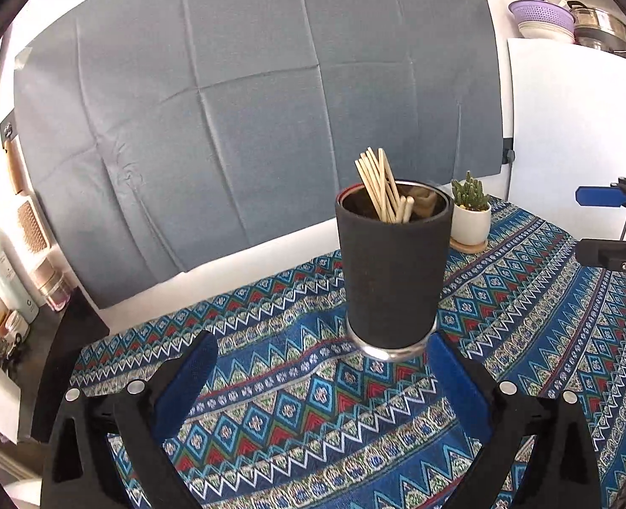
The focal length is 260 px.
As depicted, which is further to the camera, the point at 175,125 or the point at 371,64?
the point at 371,64

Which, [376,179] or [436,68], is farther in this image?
[436,68]

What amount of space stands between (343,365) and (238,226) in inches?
12.43

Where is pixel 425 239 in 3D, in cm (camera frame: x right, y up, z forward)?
(8.8, 1.2, 19.1)

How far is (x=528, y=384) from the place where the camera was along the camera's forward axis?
0.593 ft

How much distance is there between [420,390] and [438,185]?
1.739ft

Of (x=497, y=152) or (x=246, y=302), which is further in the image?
(x=497, y=152)

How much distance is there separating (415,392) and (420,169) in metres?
0.492

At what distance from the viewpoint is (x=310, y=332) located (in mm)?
300

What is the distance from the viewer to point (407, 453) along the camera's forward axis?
16.9 cm

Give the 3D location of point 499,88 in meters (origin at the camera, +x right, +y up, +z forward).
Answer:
(0.552, 0.502, 0.505)

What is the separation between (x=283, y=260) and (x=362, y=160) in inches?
12.51

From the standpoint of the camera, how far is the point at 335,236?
54.8cm

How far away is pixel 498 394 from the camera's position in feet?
0.189

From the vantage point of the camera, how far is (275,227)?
49.4cm

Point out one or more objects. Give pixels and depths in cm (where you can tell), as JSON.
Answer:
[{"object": "tall black cup", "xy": [393, 280], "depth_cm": 21.4}, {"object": "blue patterned tablecloth", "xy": [305, 424], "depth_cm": 21.4}, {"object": "white cabinet", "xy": [575, 119]}, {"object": "grey cloth backdrop", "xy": [258, 111], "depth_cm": 37.5}]

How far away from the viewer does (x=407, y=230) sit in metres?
0.185

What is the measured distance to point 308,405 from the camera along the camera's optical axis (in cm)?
23.2
